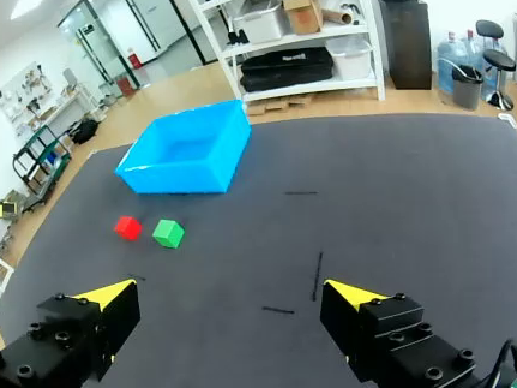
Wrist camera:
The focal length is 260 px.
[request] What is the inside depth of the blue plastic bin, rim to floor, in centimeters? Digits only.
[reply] 7
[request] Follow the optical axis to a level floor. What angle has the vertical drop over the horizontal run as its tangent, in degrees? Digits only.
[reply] 45
